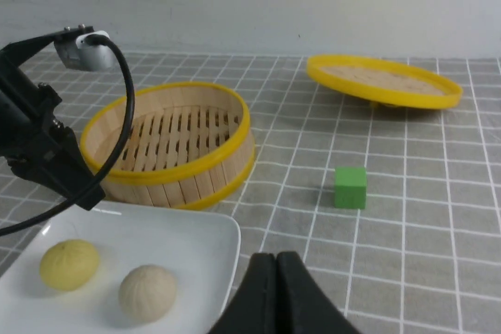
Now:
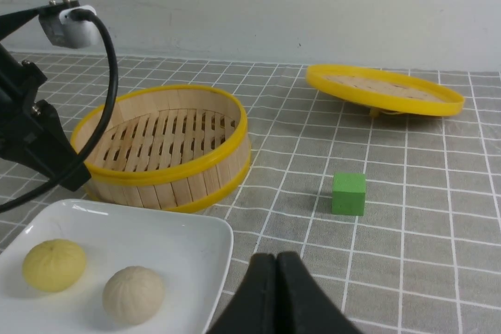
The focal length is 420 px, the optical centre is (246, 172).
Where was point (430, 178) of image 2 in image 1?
[430, 169]
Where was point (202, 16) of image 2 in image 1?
[201, 10]
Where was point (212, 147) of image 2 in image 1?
[217, 144]
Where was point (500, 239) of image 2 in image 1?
[498, 229]
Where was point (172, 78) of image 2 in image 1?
[174, 73]
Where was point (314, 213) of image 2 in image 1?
[318, 208]
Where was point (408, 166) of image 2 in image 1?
[408, 158]
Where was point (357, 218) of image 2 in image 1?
[359, 211]
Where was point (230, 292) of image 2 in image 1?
[236, 289]
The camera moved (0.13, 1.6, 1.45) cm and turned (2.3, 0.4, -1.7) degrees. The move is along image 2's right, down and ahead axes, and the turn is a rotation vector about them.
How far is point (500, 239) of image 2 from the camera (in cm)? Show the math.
Match in image 1: (498, 229)
Lens distortion: small
Corrected for the turn = (498, 229) rotated by (-2.3, -0.4, 1.7) degrees = (494, 253)
Parallax in y = 253 − 239 = 14 px
Pixels from centre = 253 − 172 = 81 px
Depth = (focal length × move down − pixels from centre × move ahead) ÷ parallax = (420 × 1.6 − 81 × 1.45) ÷ 14 = (672 − 117.45) ÷ 14 = 554.55 ÷ 14 = 39.6 cm
